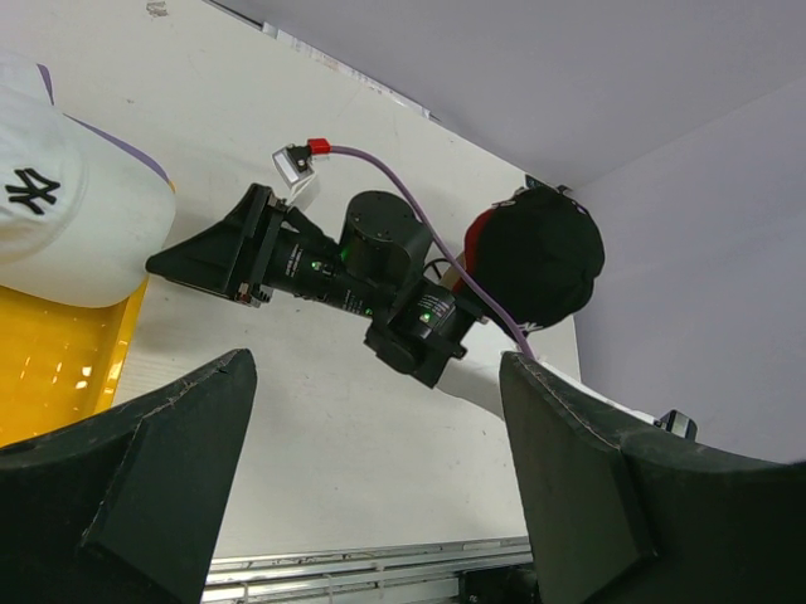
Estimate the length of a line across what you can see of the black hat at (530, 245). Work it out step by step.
Physical span: about 17.2 cm
Edges: (493, 206), (586, 304)
Span in the image = sqrt((586 - 493)^2 + (304 - 206)^2) = 135 px
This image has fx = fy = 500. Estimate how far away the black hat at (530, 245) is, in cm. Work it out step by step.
Depth = focal length * physical span / span in the image = 500 * 17.2 / 135 = 63.7 cm
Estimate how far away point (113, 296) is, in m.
0.459
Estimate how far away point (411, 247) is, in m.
0.381
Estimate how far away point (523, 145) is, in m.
1.001
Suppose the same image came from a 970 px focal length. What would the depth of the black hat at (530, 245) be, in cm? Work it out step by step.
Depth = focal length * physical span / span in the image = 970 * 17.2 / 135 = 123.6 cm
